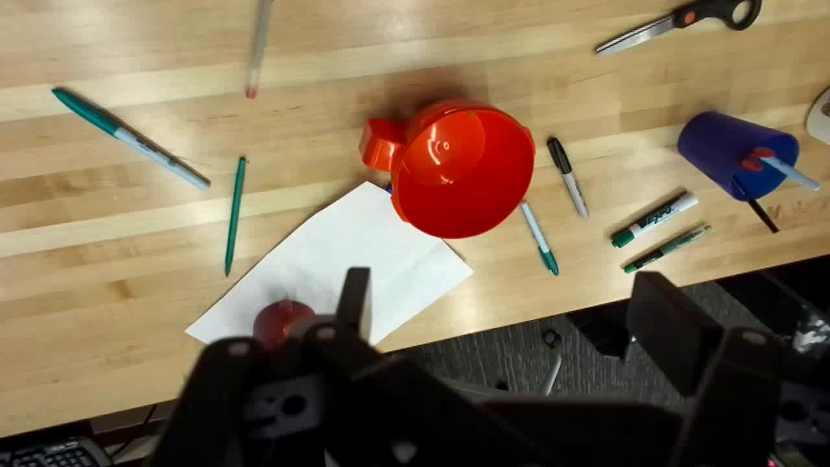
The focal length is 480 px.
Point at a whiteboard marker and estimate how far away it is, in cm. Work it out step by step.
Pixel: (655, 218)
Endpoints: (612, 242), (694, 196)
Size in the image = sqrt((694 - 612)^2 + (242 - 196)^2) = 94 px
Actual size: about 12.0 cm
Depth = focal length * actual size / size in the image = 480 * 12.0 / 94 = 61.3 cm
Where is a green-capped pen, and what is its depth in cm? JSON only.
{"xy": [130, 137], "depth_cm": 42.6}
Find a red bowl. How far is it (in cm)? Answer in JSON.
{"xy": [463, 169], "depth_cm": 53.3}
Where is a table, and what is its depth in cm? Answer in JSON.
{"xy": [130, 336], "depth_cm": 55.0}
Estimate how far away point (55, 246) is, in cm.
47.1
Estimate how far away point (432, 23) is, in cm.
44.3
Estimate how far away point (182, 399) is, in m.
0.09
